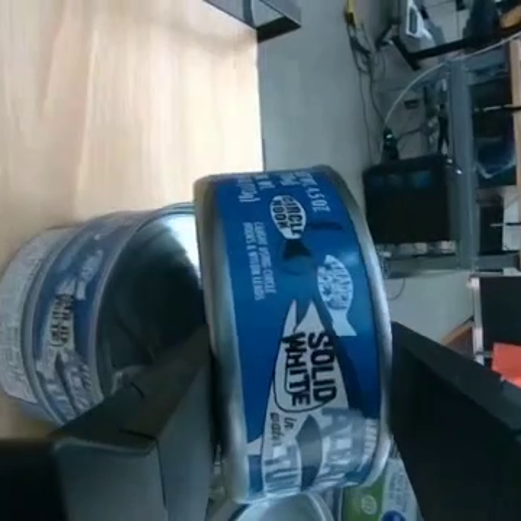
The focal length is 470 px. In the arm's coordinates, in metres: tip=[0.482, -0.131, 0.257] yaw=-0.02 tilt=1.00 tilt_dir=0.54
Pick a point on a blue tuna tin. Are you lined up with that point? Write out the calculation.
Blue tuna tin: pixel (290, 319)
Where the gripper would land if it went straight down: (40, 327)
Offset right in the picture ≈ -0.021 m (measured in the arm's xy plane; from this camera angle, the point appears right of the landing spot)
Offset up in the picture ≈ 0.006 m
Picture right, in the arm's axes = (cos(yaw), sin(yaw)) = (cos(-0.02), sin(-0.02)) = (1.000, -0.020)
Picture up, in the arm's axes = (-sin(yaw), cos(yaw)) = (0.020, 1.000)
Move = offset right × picture right + offset up × picture up = -0.021 × (1.000, -0.020) + 0.006 × (0.020, 1.000) = (-0.021, 0.006) m
Target = tip + move = (0.482, -0.131) + (-0.021, 0.006) = (0.461, -0.125) m
Distance to move = √((-0.021)² + 0.006²) = 0.022 m
Lined up (within 0.02 m)? 0.022 ≥ 0.02, so no
